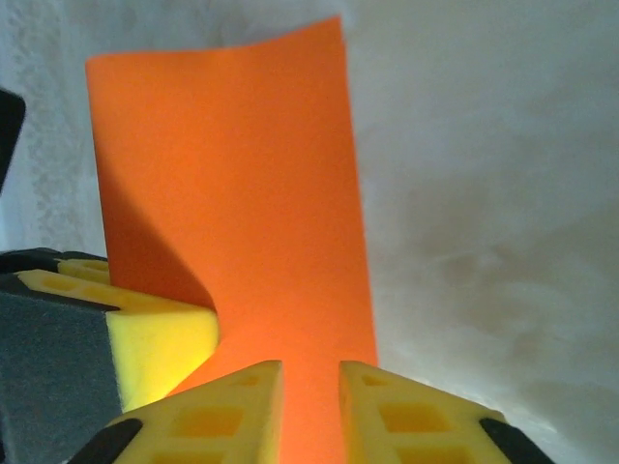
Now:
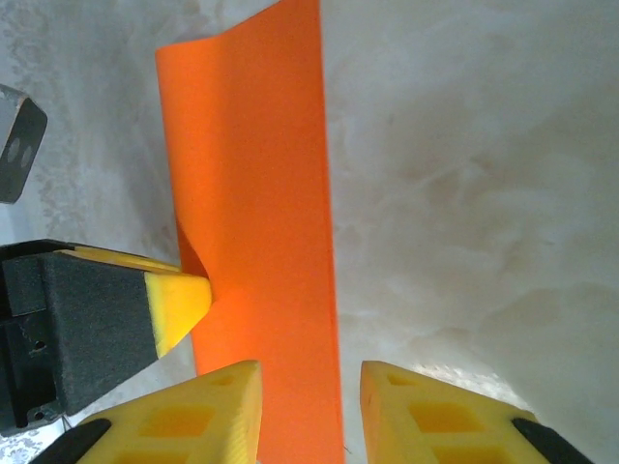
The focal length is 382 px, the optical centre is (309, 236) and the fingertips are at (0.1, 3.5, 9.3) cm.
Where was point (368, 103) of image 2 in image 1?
[391, 174]
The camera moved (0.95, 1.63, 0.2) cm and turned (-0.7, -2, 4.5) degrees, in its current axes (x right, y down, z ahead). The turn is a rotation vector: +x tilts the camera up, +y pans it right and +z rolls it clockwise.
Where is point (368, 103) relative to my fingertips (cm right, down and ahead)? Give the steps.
Same point in image 1: (391, 174)
Lens distortion: small
Without the rotation = (391, 174) rotated by (0.7, 2, -4.5) degrees = (400, 162)
Shift in y = 162 - 103 = 59 px
Pixels from centre = 162 - 236 = -74 px
Depth = (focal length * move down - pixels from centre * move ahead) / shift = (382 * 1.63 - (-74) * 0.2) / 59 = (622.66 - (-14.8)) / 59 = 637.46 / 59 = 10.8 cm
Right of the camera = (x - centre x) * depth / focal length = (368 - 309) * 10.8 / 382 = 1.7 cm
Down from the camera = (y - centre y) * depth / focal length = (103 - 236) * 10.8 / 382 = -3.8 cm
Offset = (right, down, depth) - fingertips = (1.7, -3.8, 10.8) - (0.1, 3.5, 9.3) = (1.6, -7.3, 1.5) cm
Would closing now pinch that exact spot? no
